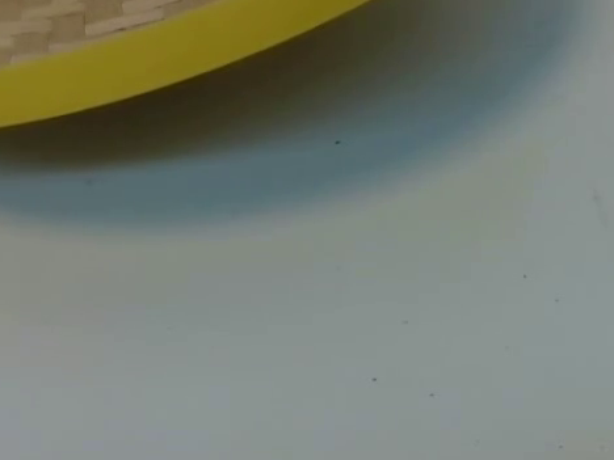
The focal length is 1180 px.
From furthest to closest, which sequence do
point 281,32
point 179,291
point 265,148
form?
1. point 265,148
2. point 179,291
3. point 281,32

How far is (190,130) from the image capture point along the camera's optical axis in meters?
0.410

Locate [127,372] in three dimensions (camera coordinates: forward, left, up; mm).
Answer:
(324, 49, -39)

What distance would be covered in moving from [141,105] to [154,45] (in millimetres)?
119

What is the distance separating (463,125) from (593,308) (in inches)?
3.81

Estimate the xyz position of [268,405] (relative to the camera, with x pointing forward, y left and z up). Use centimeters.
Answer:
(30.9, 1.0, -4.6)

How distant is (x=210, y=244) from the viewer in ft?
1.188

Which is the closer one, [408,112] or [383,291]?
[383,291]

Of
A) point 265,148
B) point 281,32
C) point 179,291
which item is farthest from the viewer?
point 265,148

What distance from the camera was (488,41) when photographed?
0.436 meters

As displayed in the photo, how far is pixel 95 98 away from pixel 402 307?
10.1 centimetres

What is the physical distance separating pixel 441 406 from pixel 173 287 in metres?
0.091

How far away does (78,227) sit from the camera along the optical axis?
1.231ft

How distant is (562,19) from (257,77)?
11.6 centimetres

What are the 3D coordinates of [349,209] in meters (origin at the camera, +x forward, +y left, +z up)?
(0.369, -0.013, 0.007)

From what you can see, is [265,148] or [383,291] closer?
[383,291]

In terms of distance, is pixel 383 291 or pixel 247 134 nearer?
pixel 383 291

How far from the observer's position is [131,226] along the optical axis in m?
0.373

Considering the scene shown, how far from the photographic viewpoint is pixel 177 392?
0.316 metres

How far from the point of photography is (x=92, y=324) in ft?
1.115

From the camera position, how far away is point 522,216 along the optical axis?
0.357 m

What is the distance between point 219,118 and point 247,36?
0.108 metres

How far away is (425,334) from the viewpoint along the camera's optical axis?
12.73 inches
